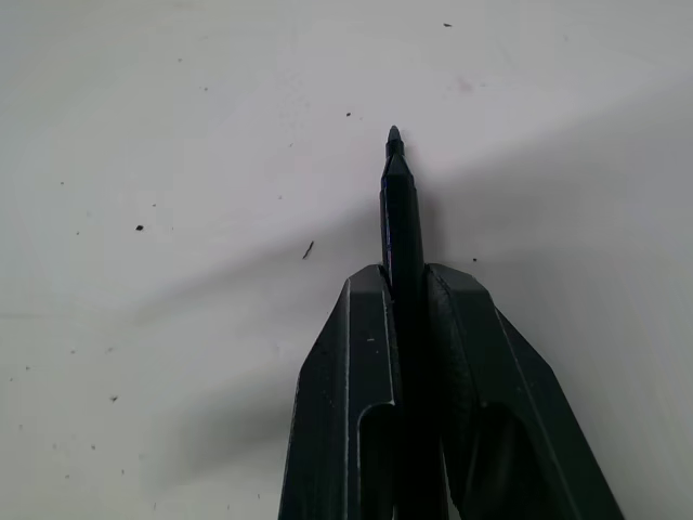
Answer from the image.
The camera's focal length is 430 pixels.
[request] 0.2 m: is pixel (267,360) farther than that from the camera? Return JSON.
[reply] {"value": false}
